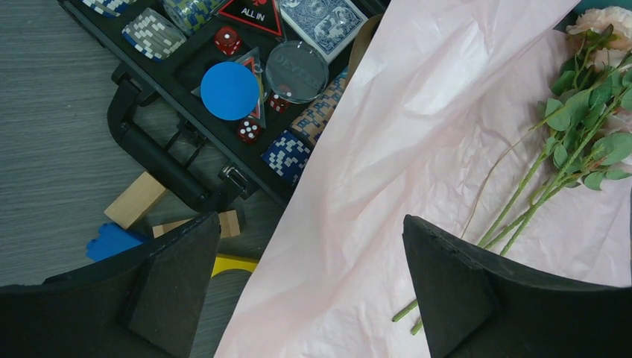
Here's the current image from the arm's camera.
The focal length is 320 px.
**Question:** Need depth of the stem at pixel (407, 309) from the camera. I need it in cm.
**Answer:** 36.4 cm.

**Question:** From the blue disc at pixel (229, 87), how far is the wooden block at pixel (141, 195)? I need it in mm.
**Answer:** 125 mm.

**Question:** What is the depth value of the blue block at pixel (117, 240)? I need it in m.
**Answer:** 0.276 m.

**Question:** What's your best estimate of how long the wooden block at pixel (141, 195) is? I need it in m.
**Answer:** 0.050 m.

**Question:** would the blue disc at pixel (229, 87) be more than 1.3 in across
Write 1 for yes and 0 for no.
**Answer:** 1

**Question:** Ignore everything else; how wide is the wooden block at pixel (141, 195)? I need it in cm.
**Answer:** 2.7 cm.

